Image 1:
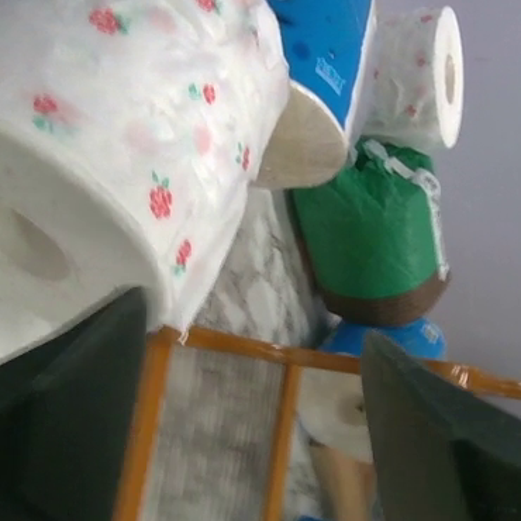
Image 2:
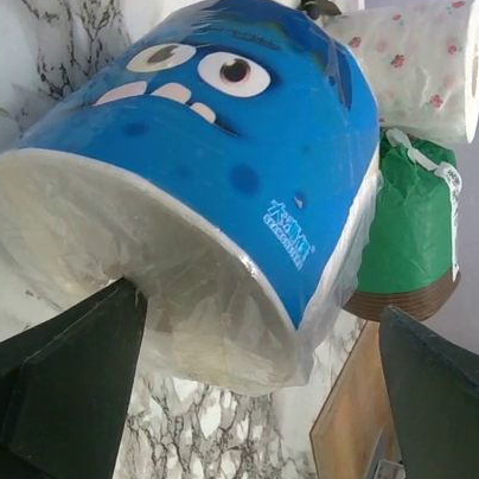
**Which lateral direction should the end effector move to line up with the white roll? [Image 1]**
left

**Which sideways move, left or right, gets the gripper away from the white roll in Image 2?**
left

